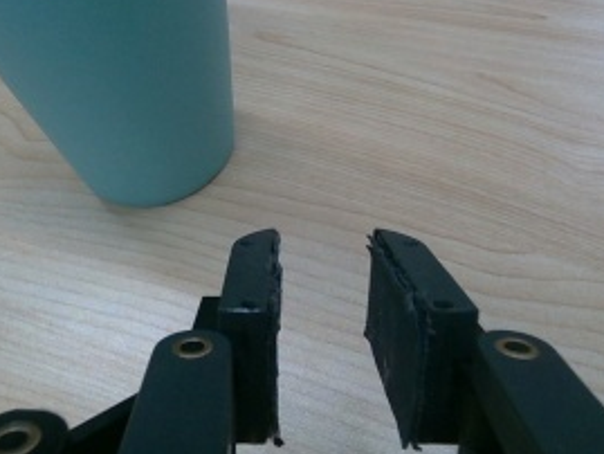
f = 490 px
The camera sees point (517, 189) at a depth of 7.8 in.
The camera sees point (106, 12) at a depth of 4.9 in.
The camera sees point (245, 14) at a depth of 10.8 in.
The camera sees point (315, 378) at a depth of 6.1 in.
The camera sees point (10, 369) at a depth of 6.3 in.
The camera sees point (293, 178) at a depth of 8.0 in.
